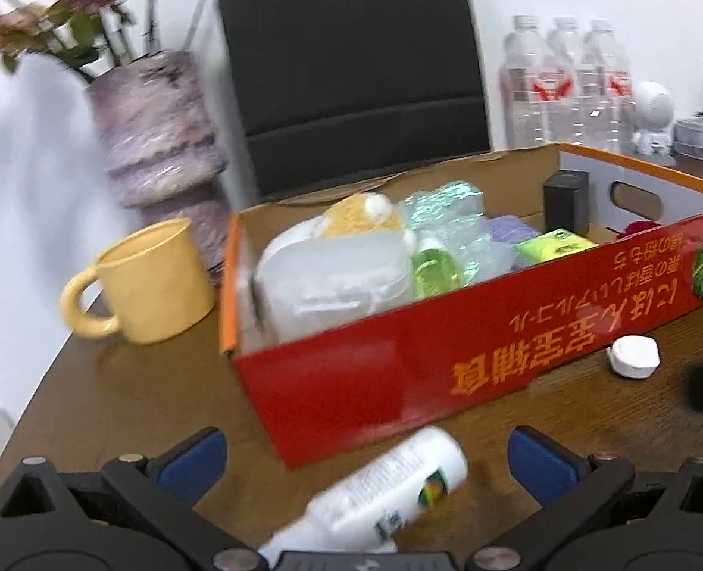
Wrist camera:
- estimated depth of pixel (x=119, y=213): 52.6 cm
- further back: pixel (x=211, y=159) or pixel (x=247, y=334): pixel (x=211, y=159)
- extra depth of pixel (x=483, y=303) over pixel (x=220, y=551): 12.0 cm
- pixel (x=362, y=160) z-depth: 44.6 cm
